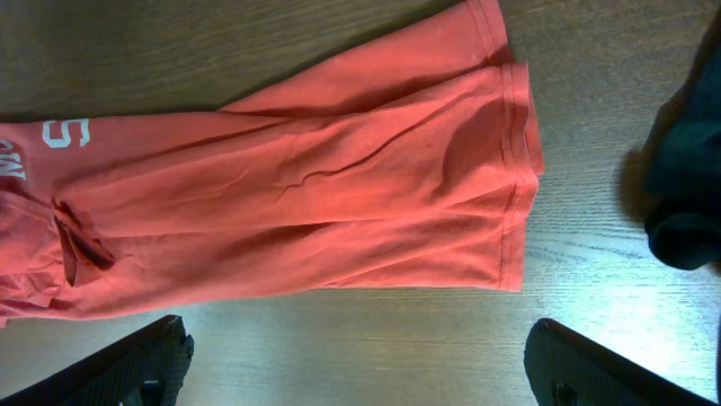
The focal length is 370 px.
- Euclidean distance to the lettered red cloth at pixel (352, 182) from fingertips: 0.165 meters
